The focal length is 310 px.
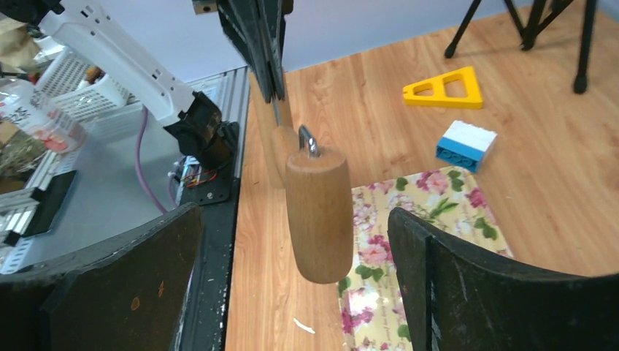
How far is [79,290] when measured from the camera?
0.064 metres

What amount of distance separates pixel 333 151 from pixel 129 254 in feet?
0.271

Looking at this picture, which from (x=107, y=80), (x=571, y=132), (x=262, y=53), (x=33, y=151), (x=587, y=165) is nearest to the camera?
(x=262, y=53)

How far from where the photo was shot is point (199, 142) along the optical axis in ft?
1.728

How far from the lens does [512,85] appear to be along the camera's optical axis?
535mm

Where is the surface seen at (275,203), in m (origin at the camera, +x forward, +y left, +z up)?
(0.532, 0.052, -0.051)

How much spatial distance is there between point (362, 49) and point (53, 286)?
80.6 centimetres

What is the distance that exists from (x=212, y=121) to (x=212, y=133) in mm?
21

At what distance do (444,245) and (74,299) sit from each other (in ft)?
0.290

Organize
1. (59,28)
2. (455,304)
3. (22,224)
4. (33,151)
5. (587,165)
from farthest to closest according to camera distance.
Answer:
1. (33,151)
2. (22,224)
3. (587,165)
4. (59,28)
5. (455,304)

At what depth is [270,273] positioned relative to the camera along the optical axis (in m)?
0.460

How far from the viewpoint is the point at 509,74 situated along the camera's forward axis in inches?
21.62

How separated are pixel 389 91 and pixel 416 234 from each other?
55.5 cm

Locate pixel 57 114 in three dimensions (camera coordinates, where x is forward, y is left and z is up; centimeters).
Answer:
(76.4, 61.4, 14.6)

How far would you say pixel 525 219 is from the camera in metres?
0.403

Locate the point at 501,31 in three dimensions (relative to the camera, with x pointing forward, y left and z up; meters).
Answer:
(0.619, -0.390, 0.284)

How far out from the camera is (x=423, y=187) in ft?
1.531

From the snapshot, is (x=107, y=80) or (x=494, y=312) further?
(x=107, y=80)

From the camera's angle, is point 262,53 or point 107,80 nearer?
point 262,53

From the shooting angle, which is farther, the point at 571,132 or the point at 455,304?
the point at 571,132

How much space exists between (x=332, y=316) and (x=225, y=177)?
0.317 metres

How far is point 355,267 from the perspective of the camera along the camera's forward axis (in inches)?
16.80

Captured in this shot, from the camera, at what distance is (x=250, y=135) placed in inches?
25.60
